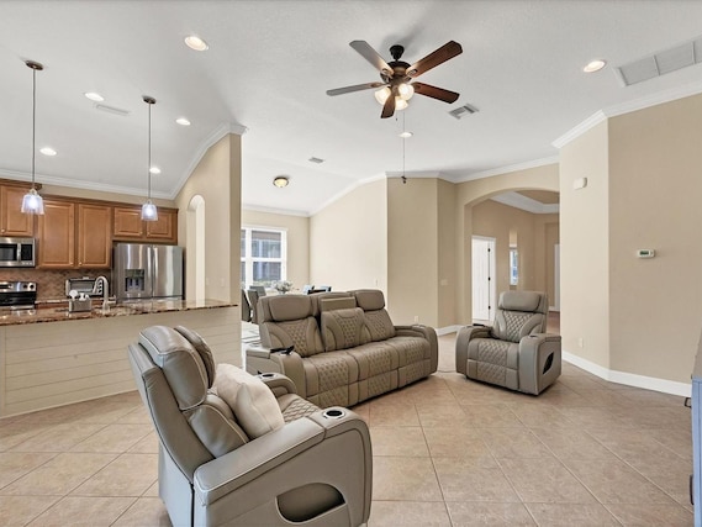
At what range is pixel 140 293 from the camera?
220 inches

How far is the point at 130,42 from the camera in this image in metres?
2.73

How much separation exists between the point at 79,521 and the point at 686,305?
199 inches

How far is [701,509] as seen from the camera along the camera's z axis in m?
1.41

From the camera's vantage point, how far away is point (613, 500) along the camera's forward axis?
1881 mm

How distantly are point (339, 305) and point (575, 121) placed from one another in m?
3.59

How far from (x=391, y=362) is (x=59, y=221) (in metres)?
5.26

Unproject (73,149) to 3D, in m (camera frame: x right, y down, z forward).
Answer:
(-3.73, -1.53, 4.78)

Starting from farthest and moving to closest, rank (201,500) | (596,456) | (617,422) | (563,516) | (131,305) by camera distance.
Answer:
(131,305) → (617,422) → (596,456) → (563,516) → (201,500)

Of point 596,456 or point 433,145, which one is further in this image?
point 433,145

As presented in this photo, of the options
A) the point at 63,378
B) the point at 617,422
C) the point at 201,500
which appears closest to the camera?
the point at 201,500

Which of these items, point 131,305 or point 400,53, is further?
point 131,305

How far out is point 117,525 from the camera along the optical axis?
5.94ft

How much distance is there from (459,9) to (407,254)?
4382 mm

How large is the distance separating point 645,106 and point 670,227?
4.30 feet

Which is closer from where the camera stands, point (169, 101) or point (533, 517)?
point (533, 517)

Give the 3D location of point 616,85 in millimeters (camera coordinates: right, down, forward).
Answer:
(2585, -1726, 3215)

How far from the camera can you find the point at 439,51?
2.22m

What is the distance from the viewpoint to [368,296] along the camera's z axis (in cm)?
419

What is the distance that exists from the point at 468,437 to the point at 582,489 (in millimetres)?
798

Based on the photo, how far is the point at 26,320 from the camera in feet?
9.86

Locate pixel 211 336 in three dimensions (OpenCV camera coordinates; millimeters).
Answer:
(-1640, 864, 4122)

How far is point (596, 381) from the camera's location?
12.3 ft
